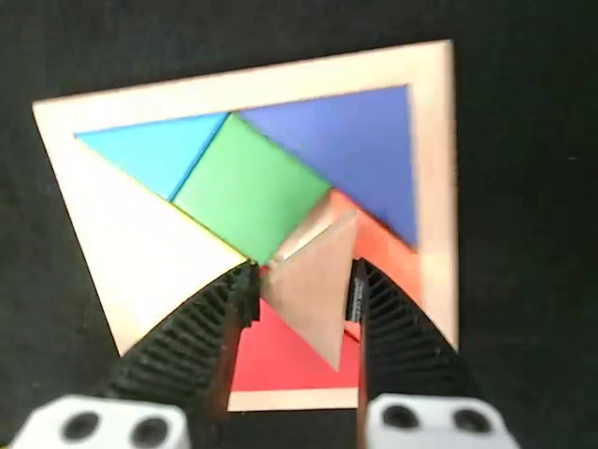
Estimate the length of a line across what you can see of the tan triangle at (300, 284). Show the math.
Actual span: about 2.6 cm
Endpoints: (263, 280), (346, 290)
Span in pixels = sqrt((346 - 263)^2 + (290 - 280)^2) = 84 px
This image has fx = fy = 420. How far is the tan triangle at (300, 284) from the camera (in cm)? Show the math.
Distance from the camera = focal length * actual span / span in pixels = 420 * 2.6 / 84 = 13.0 cm
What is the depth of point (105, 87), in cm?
13.3
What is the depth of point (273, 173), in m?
0.138
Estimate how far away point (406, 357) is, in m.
0.093
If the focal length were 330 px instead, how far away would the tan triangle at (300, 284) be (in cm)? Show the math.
Distance from the camera = focal length * actual span / span in pixels = 330 * 2.6 / 84 = 10.2 cm
